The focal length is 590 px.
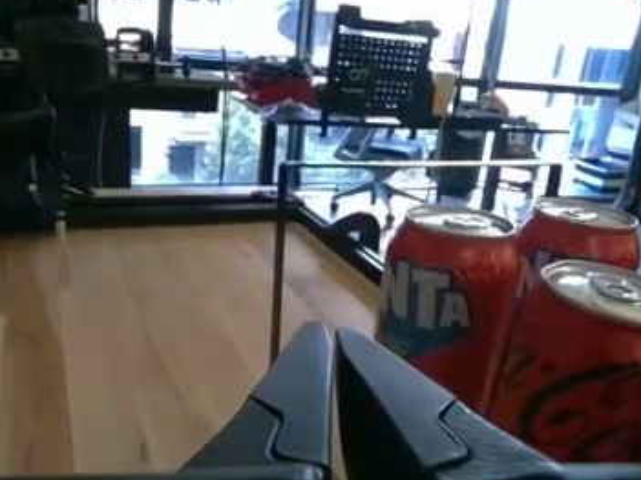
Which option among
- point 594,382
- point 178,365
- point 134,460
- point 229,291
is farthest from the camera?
point 229,291

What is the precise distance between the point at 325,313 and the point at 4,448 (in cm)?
30.5

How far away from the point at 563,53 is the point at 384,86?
2989 mm

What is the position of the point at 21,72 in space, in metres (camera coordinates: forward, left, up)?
(0.524, 0.273, 0.153)

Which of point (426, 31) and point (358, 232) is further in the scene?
point (426, 31)

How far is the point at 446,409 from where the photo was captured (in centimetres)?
7.3

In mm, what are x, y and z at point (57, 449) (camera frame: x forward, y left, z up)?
(347, 159, -127)

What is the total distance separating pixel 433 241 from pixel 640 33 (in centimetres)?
573.6

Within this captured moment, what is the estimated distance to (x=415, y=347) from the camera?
0.286 metres

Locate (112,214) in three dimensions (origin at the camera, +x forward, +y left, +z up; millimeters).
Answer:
(735, 263, 32)

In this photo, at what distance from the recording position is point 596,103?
17.172 feet

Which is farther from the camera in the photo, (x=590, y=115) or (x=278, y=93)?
(x=590, y=115)

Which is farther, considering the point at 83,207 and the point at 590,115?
the point at 590,115

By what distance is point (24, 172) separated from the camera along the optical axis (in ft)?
2.201

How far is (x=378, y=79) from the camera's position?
2626 mm

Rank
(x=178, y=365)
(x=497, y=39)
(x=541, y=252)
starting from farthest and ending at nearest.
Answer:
(x=497, y=39), (x=178, y=365), (x=541, y=252)

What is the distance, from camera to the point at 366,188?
12.981 feet

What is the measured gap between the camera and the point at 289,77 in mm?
2808

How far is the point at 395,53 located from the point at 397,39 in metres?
0.062

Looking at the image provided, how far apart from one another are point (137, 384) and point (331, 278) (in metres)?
0.279

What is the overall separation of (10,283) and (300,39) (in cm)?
362.3

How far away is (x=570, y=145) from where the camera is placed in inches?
208.67

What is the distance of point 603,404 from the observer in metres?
0.201
